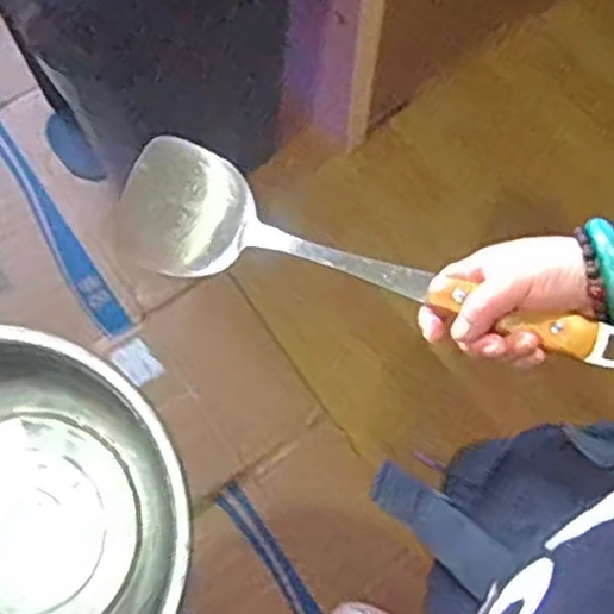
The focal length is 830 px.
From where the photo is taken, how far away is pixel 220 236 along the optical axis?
60.0 centimetres

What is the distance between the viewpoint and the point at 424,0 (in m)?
1.526

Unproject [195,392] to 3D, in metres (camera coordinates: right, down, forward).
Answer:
(-0.175, 0.134, 1.356)

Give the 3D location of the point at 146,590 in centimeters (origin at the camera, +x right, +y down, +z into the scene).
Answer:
(-9.3, 16.7, 50.5)

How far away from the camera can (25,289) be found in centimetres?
143.1

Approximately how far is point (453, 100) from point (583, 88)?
0.277 metres

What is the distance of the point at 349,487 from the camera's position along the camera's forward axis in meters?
1.322

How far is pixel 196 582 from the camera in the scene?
1.253 meters

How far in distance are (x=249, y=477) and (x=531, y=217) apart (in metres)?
0.715

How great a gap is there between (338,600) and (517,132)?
0.898 meters

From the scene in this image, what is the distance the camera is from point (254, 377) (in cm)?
137.1

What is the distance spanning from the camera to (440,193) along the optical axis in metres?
1.526

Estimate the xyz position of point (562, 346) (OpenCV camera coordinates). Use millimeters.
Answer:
(147, 22, 472)

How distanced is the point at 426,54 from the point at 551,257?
115.3 centimetres

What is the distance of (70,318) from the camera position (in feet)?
4.613

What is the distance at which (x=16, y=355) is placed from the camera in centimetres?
48.5

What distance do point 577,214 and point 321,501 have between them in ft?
2.453

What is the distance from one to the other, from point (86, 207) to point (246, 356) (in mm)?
378
